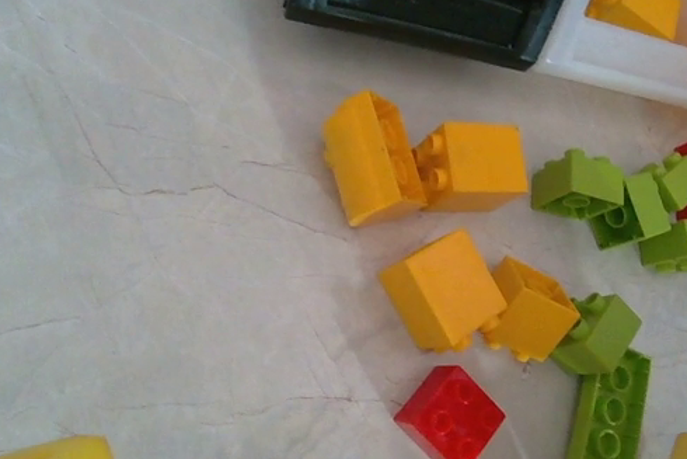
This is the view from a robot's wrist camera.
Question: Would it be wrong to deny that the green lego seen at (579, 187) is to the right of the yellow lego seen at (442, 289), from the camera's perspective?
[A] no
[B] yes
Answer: [B] yes

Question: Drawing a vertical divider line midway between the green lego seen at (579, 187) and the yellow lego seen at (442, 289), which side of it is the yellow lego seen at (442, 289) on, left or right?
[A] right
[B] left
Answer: [B] left

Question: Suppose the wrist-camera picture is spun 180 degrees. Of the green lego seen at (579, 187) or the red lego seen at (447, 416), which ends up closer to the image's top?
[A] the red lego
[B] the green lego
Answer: [A] the red lego

